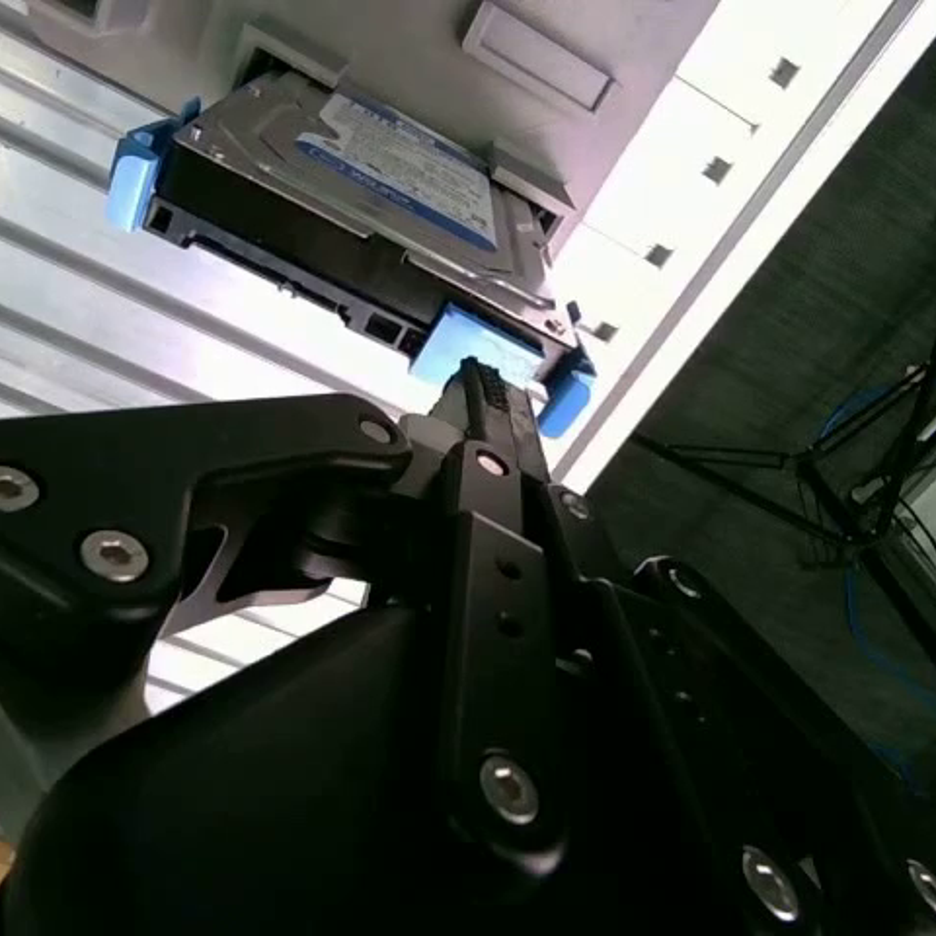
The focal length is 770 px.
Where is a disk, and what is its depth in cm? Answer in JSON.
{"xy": [355, 164], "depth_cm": 20.2}
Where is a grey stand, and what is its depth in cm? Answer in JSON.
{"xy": [665, 176], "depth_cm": 30.8}
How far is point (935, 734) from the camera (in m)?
1.700
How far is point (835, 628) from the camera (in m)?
1.526
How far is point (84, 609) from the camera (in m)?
0.068
